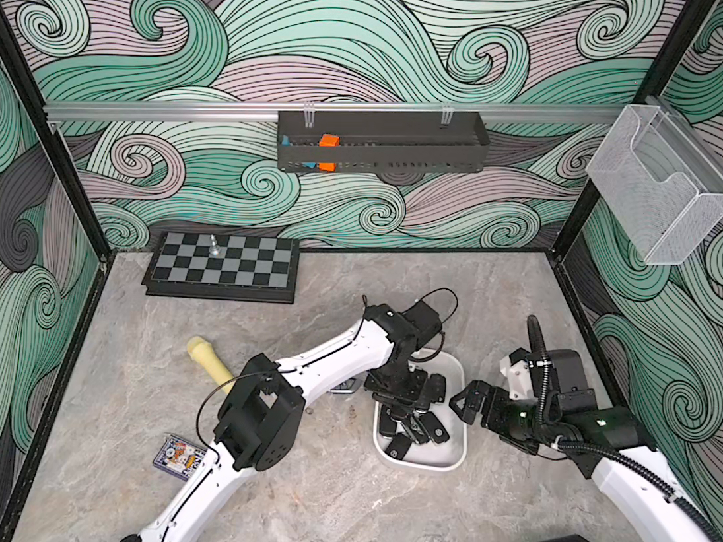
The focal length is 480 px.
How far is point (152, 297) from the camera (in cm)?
114.3
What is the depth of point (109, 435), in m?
0.924
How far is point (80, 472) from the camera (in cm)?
87.5
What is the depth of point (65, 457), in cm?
89.9
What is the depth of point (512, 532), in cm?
81.2
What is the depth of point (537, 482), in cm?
86.2
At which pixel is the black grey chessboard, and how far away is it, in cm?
(185, 264), 115.5 cm
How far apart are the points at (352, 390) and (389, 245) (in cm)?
45.2
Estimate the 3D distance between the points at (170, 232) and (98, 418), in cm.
49.6
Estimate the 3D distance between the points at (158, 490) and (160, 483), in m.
0.012
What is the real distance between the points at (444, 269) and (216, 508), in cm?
80.7
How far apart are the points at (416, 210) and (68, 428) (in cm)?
90.4
